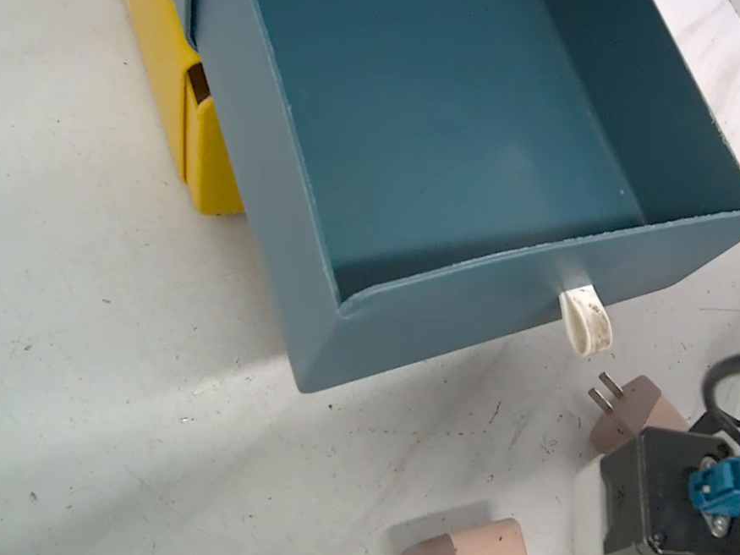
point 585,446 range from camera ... 0.278 m
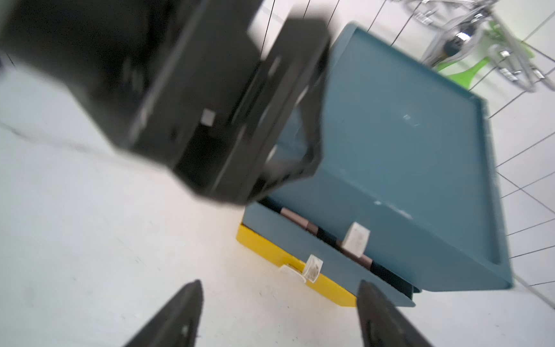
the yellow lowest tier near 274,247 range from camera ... 0.277 m
